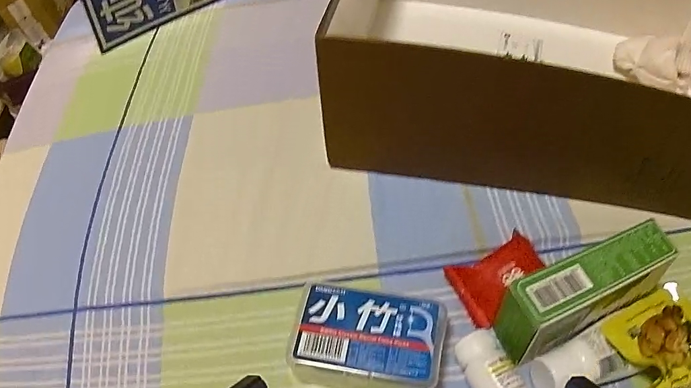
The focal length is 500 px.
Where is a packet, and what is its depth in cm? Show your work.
Location: (490, 279)
Endpoints: (461, 301), (539, 255)
Apparent span = sqrt((539 - 461)^2 + (301 - 255)^2) = 91 px
Actual span: about 5.9 cm
Distance from the camera = focal length * actual span / apparent span = 500 * 5.9 / 91 = 32.4 cm
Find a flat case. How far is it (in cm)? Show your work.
Location: (371, 343)
Endpoints: (296, 331), (442, 352)
Apparent span = sqrt((442 - 296)^2 + (352 - 331)^2) = 148 px
Actual span: about 8.1 cm
Distance from the camera = focal length * actual span / apparent span = 500 * 8.1 / 148 = 27.4 cm
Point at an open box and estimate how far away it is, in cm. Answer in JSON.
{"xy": [537, 131], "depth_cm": 30.6}
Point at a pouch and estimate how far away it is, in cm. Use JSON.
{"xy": [679, 353], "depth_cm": 28.2}
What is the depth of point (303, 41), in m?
0.436
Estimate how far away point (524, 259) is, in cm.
31.4
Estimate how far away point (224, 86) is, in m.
0.400
